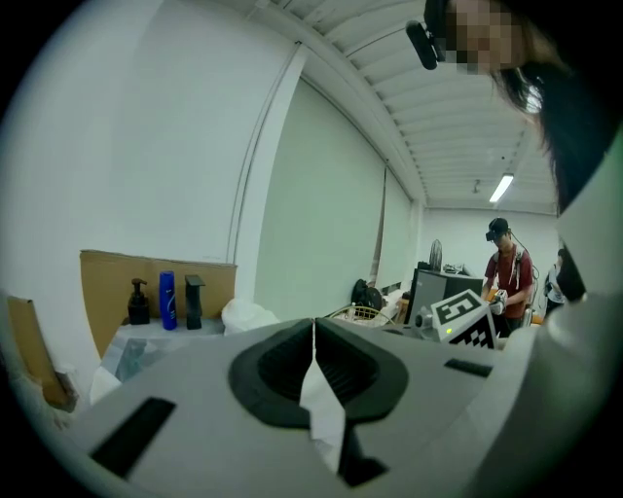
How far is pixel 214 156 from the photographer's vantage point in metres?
0.453

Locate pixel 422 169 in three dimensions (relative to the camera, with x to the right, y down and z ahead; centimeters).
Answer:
(214.7, -152.1, 226.0)

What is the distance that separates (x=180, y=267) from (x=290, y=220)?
64.5cm

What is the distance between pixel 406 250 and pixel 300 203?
3093 millimetres

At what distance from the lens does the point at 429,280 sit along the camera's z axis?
0.879 metres

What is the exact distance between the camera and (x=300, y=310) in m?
1.033

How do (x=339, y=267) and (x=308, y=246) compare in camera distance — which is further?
(x=339, y=267)

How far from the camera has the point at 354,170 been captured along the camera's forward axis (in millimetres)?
1385

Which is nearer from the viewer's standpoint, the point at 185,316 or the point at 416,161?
the point at 185,316

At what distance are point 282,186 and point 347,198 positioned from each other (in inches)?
27.49

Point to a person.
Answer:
(505,276)

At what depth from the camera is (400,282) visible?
3081mm

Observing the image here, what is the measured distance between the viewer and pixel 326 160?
3.576 ft

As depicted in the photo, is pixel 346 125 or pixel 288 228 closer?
pixel 288 228

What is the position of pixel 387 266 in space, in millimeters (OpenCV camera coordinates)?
(1244, 321, 2259)

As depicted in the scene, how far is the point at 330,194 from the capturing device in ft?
3.779

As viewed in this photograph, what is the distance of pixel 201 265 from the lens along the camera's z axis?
44.2cm

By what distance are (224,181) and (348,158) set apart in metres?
1.244
